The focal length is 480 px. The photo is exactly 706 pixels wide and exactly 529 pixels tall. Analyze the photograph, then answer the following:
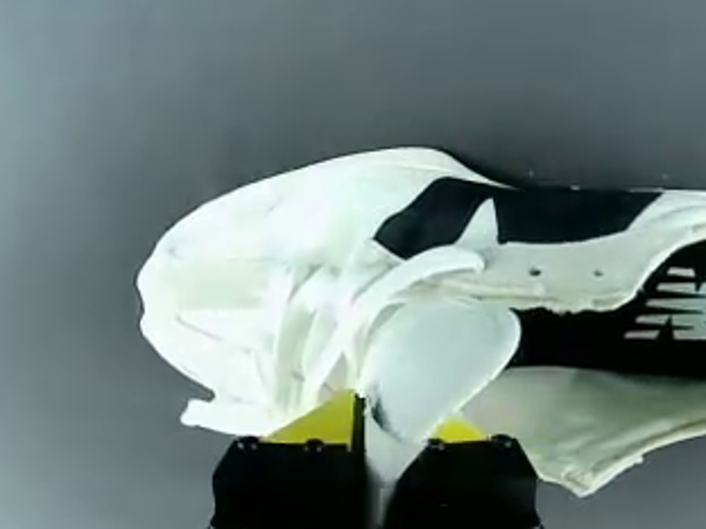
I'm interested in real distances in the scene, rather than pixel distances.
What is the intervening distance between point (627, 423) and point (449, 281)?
0.300ft

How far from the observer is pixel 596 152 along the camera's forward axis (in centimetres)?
19.1

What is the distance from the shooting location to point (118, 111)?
0.237m

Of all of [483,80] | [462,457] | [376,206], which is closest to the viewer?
[462,457]

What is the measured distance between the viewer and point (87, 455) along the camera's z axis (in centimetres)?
28.8

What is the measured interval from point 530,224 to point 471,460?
7.7 cm

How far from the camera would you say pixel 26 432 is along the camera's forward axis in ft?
0.995

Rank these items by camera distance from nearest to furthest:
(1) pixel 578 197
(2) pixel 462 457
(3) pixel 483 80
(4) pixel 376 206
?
(2) pixel 462 457 < (1) pixel 578 197 < (4) pixel 376 206 < (3) pixel 483 80

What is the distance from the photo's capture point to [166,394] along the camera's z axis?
0.259 m

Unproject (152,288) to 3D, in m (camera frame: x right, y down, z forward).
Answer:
(-0.082, 0.011, 0.183)

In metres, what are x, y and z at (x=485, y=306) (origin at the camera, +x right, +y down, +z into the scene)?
(0.032, 0.011, 0.114)

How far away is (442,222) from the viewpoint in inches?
5.98

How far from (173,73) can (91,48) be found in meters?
0.069

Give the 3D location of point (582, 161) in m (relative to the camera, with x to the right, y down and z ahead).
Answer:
(0.103, -0.044, 0.193)

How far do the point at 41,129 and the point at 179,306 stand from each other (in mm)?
182

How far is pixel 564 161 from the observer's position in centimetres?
19.5

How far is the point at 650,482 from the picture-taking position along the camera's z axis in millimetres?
210

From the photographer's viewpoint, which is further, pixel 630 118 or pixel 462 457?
pixel 630 118

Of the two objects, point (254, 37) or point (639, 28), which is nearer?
point (639, 28)

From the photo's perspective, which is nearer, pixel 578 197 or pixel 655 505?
pixel 578 197

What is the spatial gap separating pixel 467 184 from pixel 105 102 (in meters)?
0.208

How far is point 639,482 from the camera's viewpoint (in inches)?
8.30

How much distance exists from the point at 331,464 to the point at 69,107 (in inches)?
10.52
